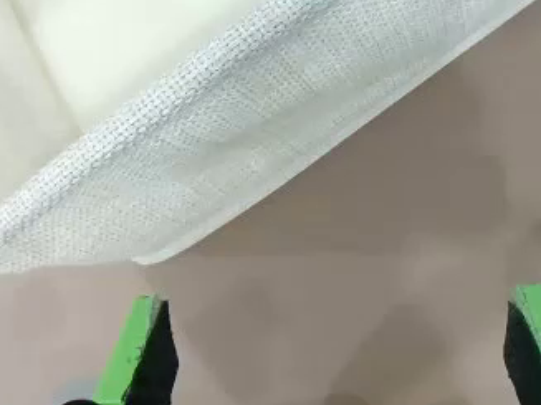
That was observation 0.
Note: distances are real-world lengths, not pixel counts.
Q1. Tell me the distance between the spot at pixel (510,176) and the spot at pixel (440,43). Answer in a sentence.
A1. As the crow flies, the spot at pixel (510,176) to the spot at pixel (440,43) is 0.067 meters.

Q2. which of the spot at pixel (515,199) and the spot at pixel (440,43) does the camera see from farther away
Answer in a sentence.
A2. In terms of distance to the camera, between the spot at pixel (515,199) and the spot at pixel (440,43) the larger belongs to the spot at pixel (515,199).

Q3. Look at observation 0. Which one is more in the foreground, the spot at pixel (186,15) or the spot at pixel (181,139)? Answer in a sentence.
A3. For the spot at pixel (186,15) versus the spot at pixel (181,139), closer to the camera is the spot at pixel (181,139).

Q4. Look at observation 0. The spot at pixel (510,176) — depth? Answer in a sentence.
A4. The spot at pixel (510,176) has a depth from the camera of 0.224 meters.

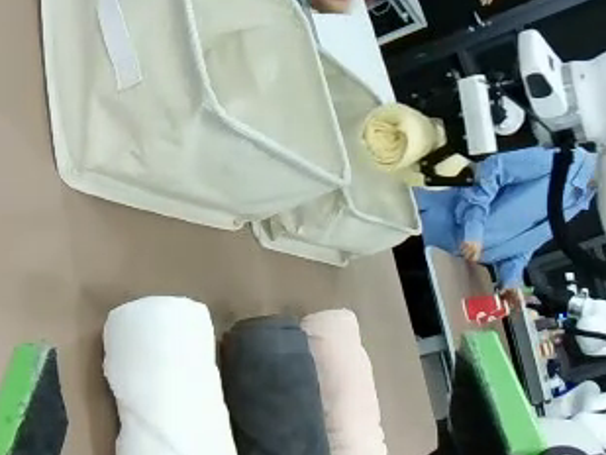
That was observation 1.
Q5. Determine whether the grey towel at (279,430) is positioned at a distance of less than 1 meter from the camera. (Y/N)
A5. Y

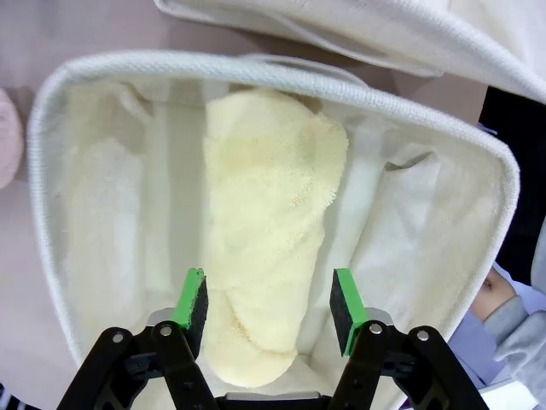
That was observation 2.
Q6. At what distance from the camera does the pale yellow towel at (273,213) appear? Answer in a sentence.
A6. The picture puts the pale yellow towel at (273,213) at a depth of 0.149 meters.

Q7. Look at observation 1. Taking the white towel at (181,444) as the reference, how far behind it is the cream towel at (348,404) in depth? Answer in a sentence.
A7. The depth of the cream towel at (348,404) exceeds that of the white towel at (181,444) by 0.288 meters.

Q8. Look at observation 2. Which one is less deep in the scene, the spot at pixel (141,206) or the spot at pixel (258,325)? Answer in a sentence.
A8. Of the spot at pixel (141,206) and the spot at pixel (258,325), the shallower in depth is the spot at pixel (258,325).

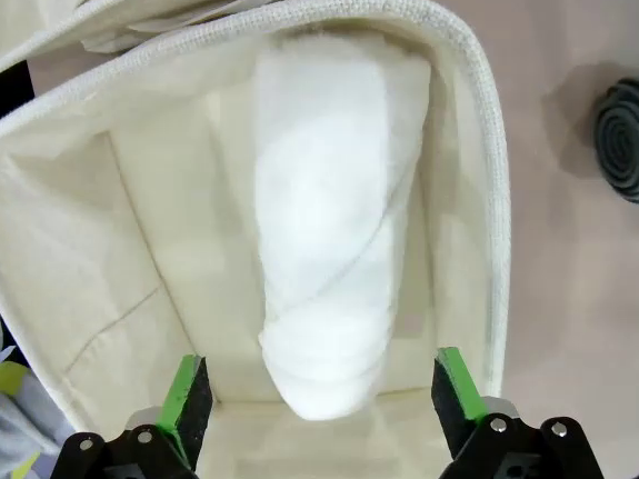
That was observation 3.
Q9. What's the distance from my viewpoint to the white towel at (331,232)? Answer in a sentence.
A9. Along the camera's viewing axis, the white towel at (331,232) is 0.180 meters out.

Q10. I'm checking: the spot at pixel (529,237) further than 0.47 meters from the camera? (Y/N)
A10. N

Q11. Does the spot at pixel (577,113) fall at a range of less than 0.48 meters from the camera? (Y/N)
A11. Y

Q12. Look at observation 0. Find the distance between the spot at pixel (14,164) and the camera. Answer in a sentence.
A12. The picture puts the spot at pixel (14,164) at a depth of 0.209 meters.

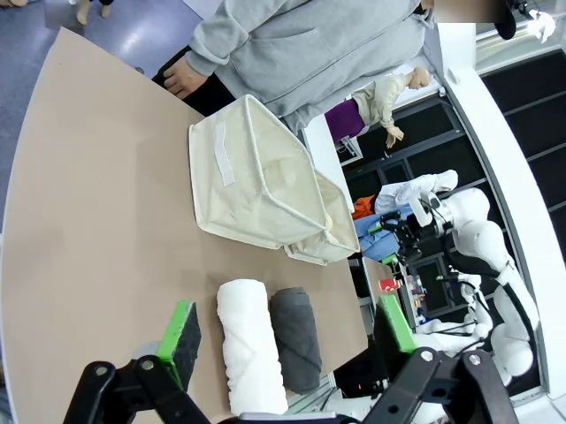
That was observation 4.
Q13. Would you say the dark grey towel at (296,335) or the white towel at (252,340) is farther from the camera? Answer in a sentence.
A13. Of the dark grey towel at (296,335) and the white towel at (252,340), the one with the larger depth is the dark grey towel.

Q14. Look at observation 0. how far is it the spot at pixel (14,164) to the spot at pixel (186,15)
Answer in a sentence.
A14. Going straight from the spot at pixel (14,164) to the spot at pixel (186,15) covers 0.099 meters.

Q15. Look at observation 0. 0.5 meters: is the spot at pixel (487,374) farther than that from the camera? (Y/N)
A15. N

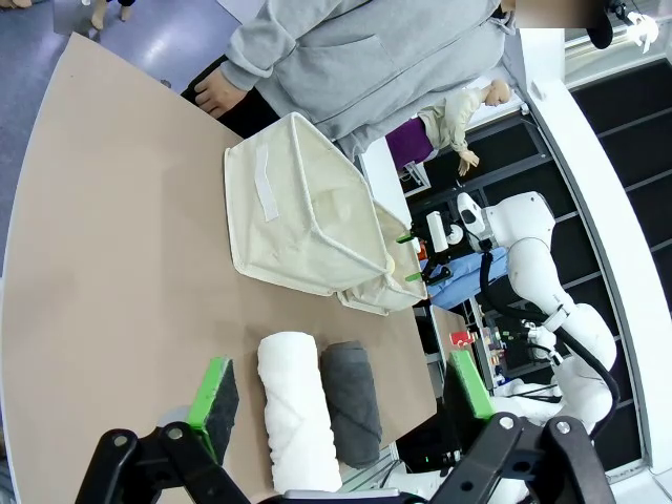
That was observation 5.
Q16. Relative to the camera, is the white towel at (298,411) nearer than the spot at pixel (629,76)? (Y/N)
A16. Y

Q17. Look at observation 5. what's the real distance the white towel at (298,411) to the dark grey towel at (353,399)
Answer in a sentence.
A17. The segment joining the white towel at (298,411) and the dark grey towel at (353,399) has a length of 0.161 meters.

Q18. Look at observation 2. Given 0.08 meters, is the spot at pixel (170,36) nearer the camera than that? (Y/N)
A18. N

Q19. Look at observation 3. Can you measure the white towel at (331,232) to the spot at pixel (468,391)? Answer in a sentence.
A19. The Euclidean distance from the white towel at (331,232) to the spot at pixel (468,391) measures 0.094 meters.

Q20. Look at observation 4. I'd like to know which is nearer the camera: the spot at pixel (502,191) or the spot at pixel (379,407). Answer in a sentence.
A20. Looking at the spot at pixel (502,191) and the spot at pixel (379,407), the camera sits closer to the spot at pixel (379,407).

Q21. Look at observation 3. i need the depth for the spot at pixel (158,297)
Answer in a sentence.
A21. The spot at pixel (158,297) lies at roughly 0.276 meters from the camera.

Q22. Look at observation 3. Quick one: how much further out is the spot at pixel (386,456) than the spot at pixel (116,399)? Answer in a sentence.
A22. The offset in depth of the spot at pixel (386,456) relative to the spot at pixel (116,399) is 0.044 meters.

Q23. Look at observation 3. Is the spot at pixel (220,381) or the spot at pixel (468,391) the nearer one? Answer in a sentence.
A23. Weighing the spot at pixel (220,381) against the spot at pixel (468,391) for camera distance, the nearer is the spot at pixel (468,391).

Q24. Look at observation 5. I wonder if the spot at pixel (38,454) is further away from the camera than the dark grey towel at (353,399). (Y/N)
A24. N

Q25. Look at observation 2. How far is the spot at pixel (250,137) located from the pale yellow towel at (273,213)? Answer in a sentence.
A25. A string stretched from the spot at pixel (250,137) to the pale yellow towel at (273,213) would measure 0.039 meters.

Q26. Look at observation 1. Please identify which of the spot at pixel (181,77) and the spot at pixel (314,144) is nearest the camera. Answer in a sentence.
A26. Of the spot at pixel (181,77) and the spot at pixel (314,144), the lower depth value goes to the spot at pixel (181,77).

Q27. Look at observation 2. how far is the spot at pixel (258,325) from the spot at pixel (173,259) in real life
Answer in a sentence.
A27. As the crow flies, the spot at pixel (173,259) to the spot at pixel (258,325) is 0.097 meters.

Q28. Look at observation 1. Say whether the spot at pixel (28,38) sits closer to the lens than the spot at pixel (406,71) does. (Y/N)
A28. Y

